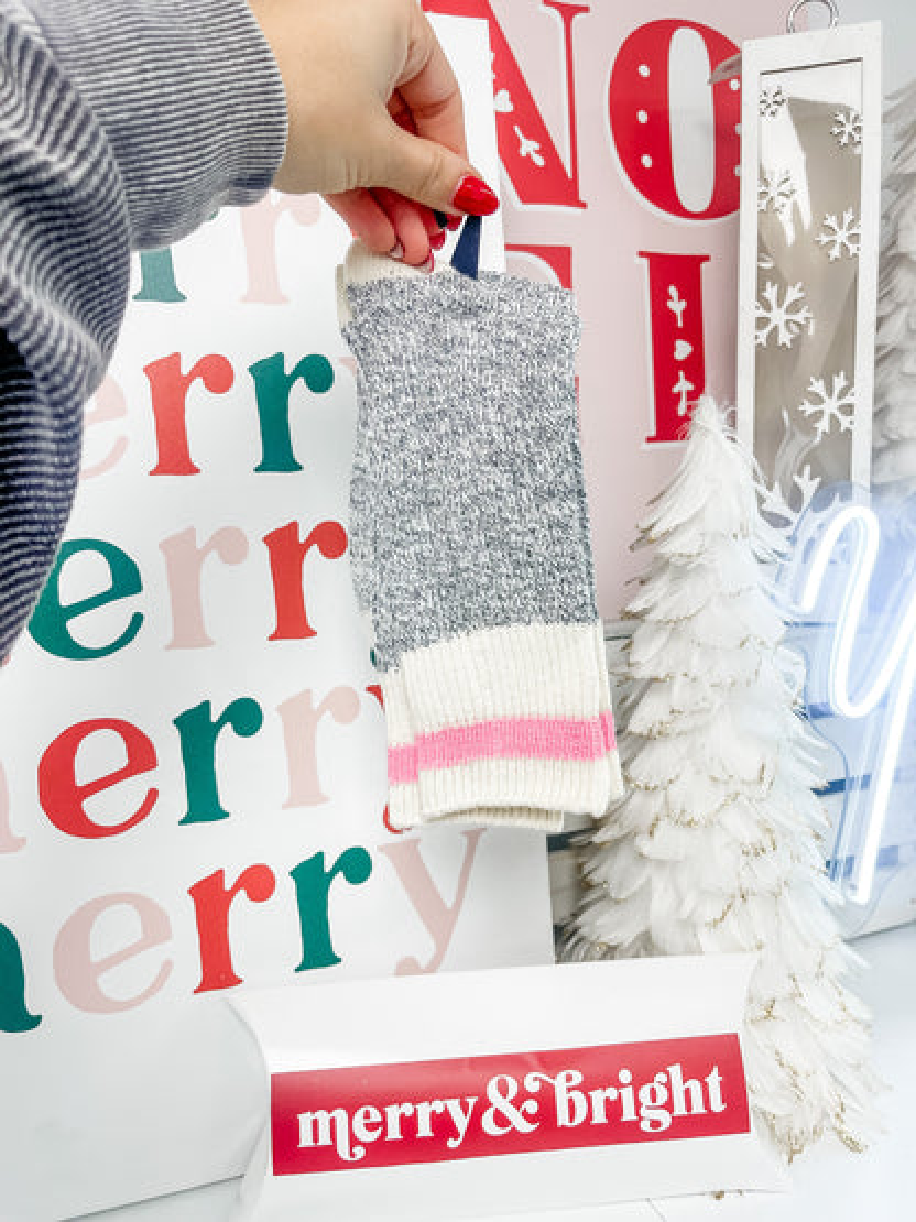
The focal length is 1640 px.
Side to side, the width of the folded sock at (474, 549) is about 102 millimetres.
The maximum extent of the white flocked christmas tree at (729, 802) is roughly 369 millimetres.
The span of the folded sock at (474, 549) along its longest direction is 245 millimetres.
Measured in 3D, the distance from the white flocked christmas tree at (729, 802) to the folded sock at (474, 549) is 195 millimetres.
